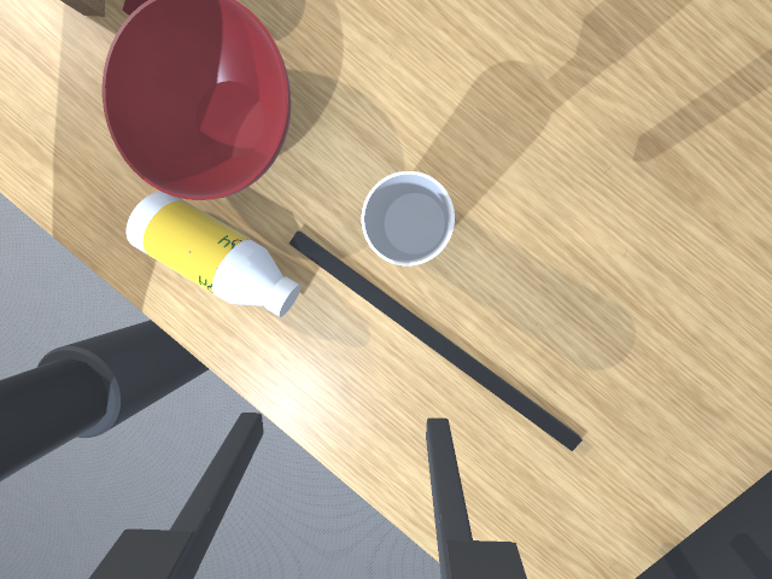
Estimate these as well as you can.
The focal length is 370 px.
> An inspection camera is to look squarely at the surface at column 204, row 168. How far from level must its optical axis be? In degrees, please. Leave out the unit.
49
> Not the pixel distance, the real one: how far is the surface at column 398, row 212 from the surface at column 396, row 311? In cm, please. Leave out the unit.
8.0
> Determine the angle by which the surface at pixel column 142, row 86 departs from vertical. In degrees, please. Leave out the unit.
36
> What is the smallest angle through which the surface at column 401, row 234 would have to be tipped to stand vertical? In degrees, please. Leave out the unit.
90
